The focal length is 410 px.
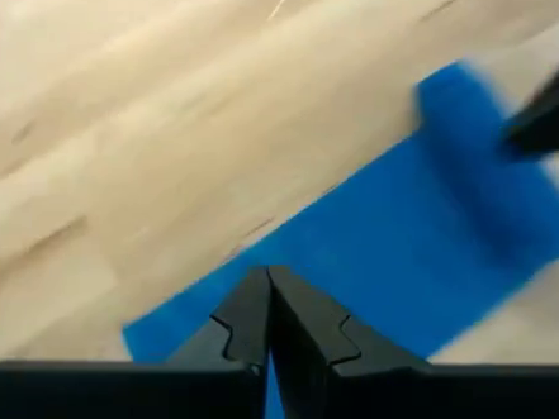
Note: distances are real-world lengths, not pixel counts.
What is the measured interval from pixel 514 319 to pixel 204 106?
21.3 centimetres

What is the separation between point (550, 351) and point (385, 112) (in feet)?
0.528

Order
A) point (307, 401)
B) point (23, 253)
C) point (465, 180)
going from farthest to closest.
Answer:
point (465, 180), point (23, 253), point (307, 401)

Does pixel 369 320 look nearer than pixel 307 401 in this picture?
No

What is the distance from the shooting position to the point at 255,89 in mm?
248

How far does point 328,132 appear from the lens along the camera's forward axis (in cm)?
24.9

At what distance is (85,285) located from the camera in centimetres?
21.6

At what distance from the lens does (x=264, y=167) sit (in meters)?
0.240

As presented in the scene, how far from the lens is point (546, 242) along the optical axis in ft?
0.818

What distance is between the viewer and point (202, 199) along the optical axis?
0.763 ft

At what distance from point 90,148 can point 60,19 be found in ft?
0.290

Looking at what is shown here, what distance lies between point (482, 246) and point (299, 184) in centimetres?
10.9

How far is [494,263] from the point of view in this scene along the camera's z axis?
24.5cm

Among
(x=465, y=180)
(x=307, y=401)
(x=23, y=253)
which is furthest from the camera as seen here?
(x=465, y=180)

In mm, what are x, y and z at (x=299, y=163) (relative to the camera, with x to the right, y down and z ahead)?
(11, -27, 243)

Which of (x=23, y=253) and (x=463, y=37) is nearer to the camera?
(x=23, y=253)

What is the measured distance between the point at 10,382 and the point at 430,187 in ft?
0.803

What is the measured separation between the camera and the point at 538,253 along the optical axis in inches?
9.78

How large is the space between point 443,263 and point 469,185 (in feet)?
0.162

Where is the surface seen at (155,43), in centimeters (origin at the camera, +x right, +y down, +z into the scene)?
(-7.7, -10.3, 24.6)

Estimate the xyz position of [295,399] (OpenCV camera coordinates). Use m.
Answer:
(0.003, 0.036, 0.078)

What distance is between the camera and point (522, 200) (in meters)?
0.251
